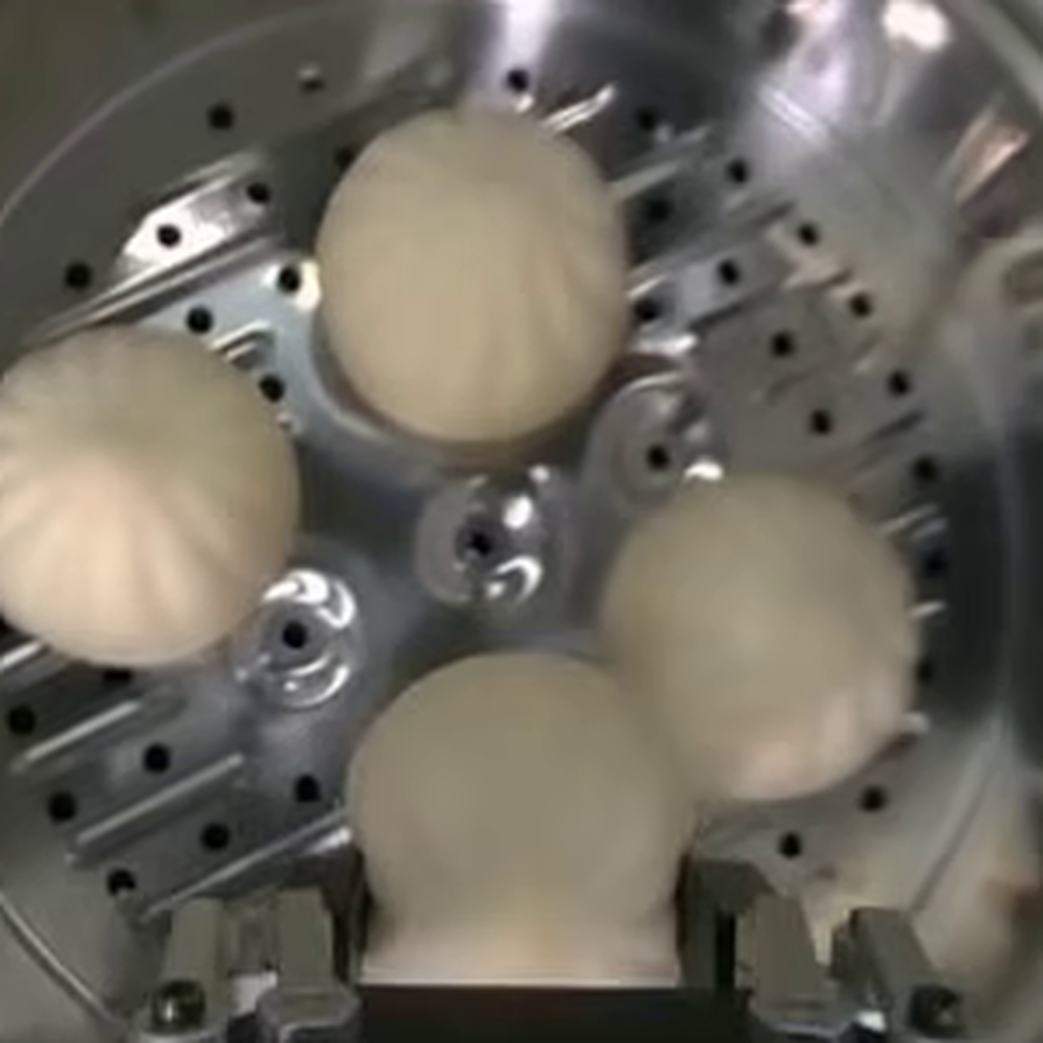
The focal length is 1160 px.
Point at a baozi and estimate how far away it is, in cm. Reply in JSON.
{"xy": [757, 635], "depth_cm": 25.0}
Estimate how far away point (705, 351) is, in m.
0.29
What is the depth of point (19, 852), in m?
0.27
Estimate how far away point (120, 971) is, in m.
0.27
